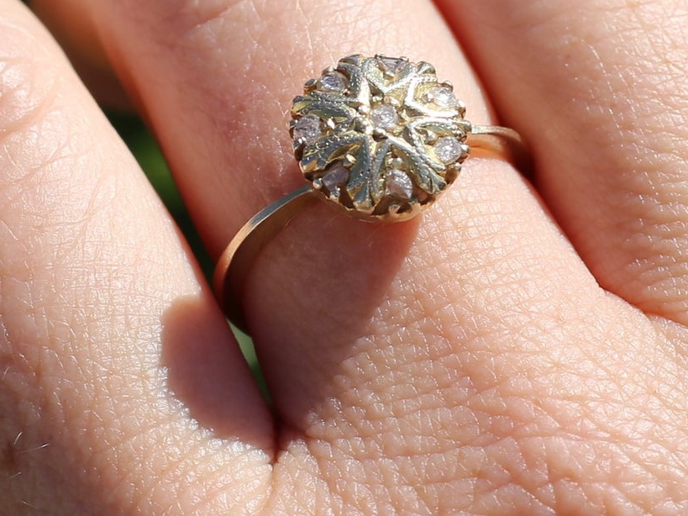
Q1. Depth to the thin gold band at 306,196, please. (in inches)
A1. Approximately 4.4 in.

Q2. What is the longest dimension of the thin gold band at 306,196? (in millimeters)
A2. Approximately 20 mm.

